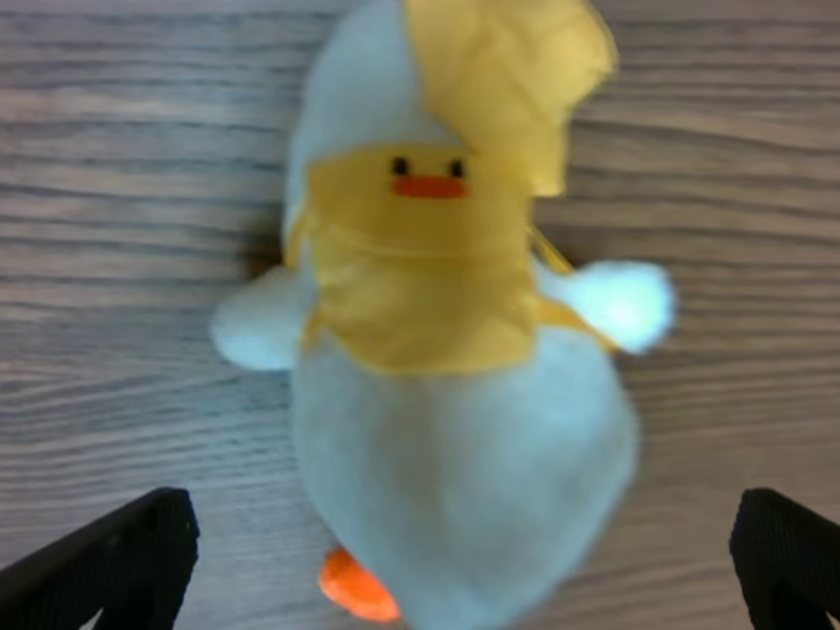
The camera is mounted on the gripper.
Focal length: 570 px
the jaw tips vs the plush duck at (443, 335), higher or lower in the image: Lower.
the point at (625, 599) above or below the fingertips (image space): Below.
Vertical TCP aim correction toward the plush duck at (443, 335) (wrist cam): Up.
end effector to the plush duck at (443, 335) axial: 15 mm.
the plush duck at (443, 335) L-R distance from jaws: 2 mm to the left.
